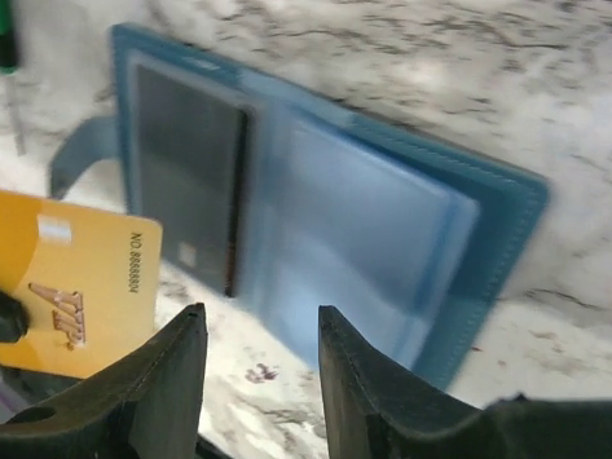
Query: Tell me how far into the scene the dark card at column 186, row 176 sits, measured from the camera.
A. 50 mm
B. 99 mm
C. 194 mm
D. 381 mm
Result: C.
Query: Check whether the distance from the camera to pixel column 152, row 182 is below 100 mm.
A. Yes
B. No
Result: B.
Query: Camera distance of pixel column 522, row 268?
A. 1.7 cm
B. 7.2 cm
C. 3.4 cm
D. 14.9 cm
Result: D.
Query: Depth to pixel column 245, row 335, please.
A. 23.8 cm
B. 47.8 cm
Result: A.
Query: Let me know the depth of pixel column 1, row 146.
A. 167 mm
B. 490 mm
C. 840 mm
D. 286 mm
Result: D.
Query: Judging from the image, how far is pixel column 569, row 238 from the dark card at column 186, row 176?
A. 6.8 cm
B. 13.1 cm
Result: B.
